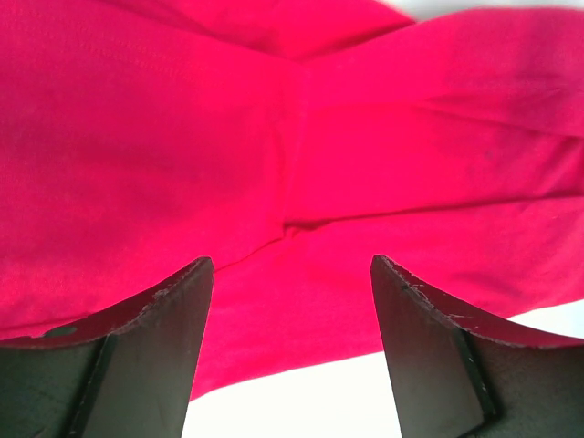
> How far back from the lens is the point at 221,40? Use a full sentence.
The depth at the point at 221,40 is 179 mm.
> How far back from the lens is the point at 129,286? Use a full sentence.
The depth at the point at 129,286 is 188 mm.
> How far back from the lens is the point at 169,328? Use a full sentence.
The depth at the point at 169,328 is 99 mm.
> How far back from the lens is the point at 446,348? Use a full sentence.
The depth at the point at 446,348 is 77 mm.
> How far back from the lens is the point at 26,39? Use a full sentence.
The depth at the point at 26,39 is 151 mm.
> How far back from the lens is the point at 465,43? Use a full sentence.
The depth at the point at 465,43 is 236 mm.
> Tell me how far into the scene the point at 432,424 sits, measured from the camera. Use a full sentence.
The camera sees the point at 432,424 at a depth of 87 mm.
